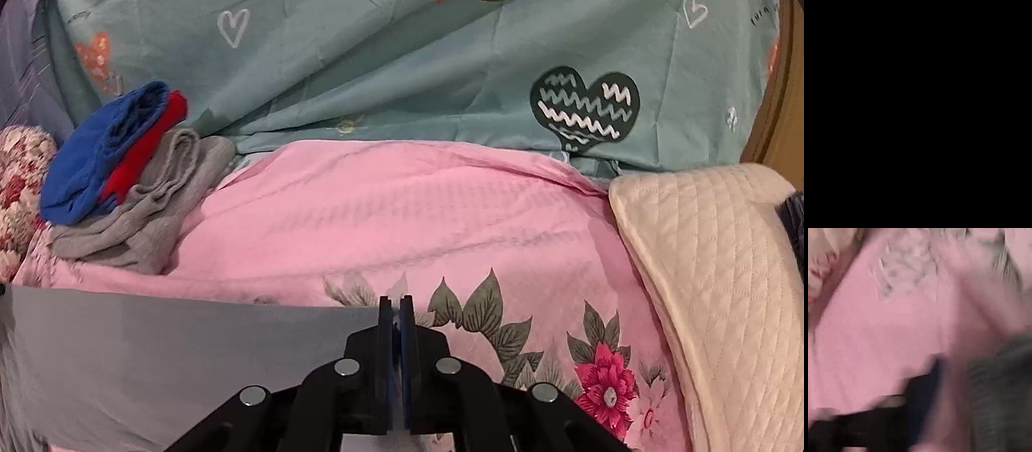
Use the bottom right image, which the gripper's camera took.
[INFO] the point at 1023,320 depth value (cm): 15.0
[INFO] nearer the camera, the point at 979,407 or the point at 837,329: point at 979,407
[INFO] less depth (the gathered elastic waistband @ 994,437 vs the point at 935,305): gathered elastic waistband @ 994,437
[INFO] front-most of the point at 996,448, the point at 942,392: point at 996,448
